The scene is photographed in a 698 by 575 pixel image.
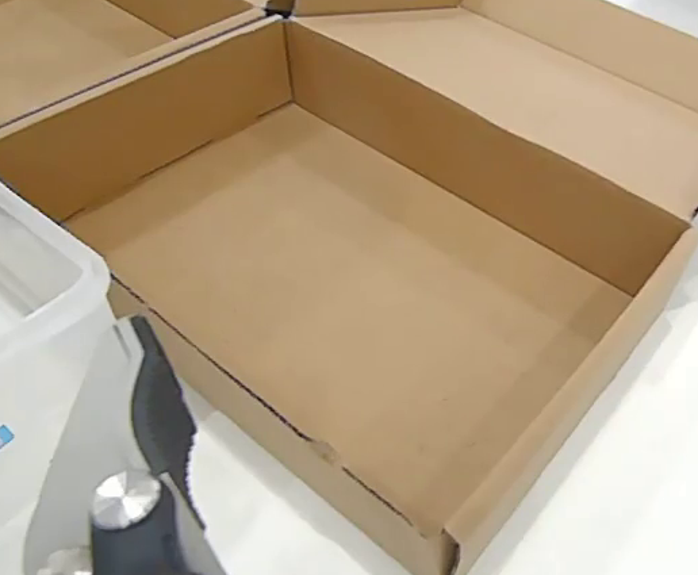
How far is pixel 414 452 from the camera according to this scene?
0.32m

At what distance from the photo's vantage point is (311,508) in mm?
304

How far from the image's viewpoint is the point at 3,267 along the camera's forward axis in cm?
38.0

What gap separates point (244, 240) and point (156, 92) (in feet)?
0.35

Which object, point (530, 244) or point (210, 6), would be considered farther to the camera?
point (210, 6)

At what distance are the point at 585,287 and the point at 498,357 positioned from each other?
7.7 centimetres

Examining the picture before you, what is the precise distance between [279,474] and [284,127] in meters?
0.27

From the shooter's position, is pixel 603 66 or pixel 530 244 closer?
pixel 530 244

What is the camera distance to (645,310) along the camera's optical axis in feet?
0.92

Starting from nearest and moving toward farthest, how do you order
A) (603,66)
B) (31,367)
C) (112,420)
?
(112,420) → (31,367) → (603,66)

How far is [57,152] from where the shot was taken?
41.2 centimetres

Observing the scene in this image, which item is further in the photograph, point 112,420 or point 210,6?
point 210,6

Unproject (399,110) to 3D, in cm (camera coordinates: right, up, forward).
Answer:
(3.1, 12.0, 43.6)

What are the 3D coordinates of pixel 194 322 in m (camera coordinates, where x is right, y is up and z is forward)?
(-0.082, -0.018, 0.378)

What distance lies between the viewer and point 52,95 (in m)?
0.41

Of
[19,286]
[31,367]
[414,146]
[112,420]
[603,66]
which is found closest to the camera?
[112,420]

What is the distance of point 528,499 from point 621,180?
18.1 cm

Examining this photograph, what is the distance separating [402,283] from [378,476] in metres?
0.12

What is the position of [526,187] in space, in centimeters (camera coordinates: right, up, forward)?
(10.6, 6.3, 38.7)

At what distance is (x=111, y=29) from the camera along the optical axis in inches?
23.24

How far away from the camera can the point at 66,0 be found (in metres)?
0.62

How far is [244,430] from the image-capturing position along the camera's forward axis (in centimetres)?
33.3

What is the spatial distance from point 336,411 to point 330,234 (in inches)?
4.97
